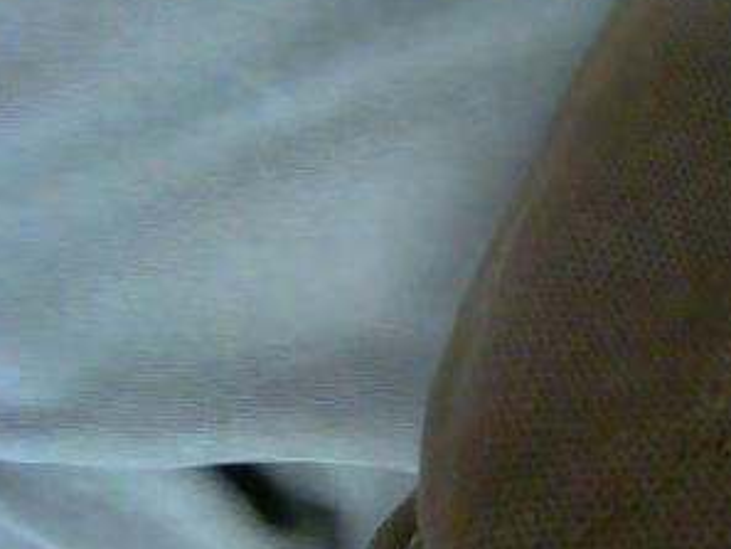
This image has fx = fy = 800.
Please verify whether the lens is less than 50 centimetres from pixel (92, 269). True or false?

True.

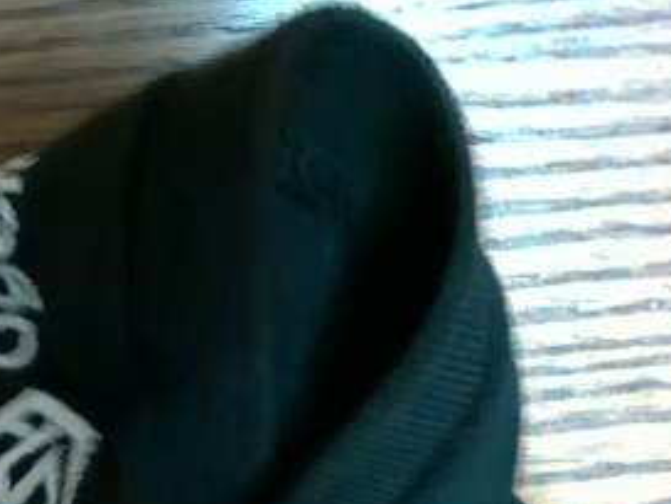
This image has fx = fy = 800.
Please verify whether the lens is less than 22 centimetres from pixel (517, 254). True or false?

True.

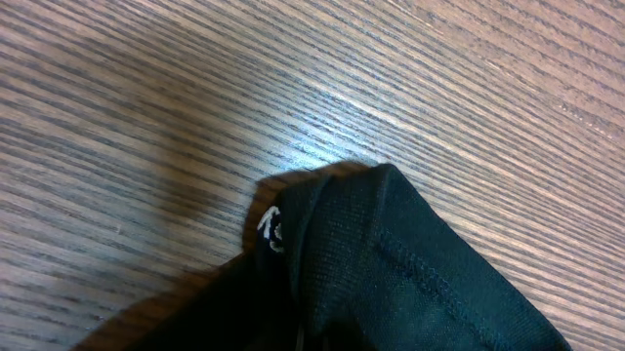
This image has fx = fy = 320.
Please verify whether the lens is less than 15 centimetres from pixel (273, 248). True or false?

True.

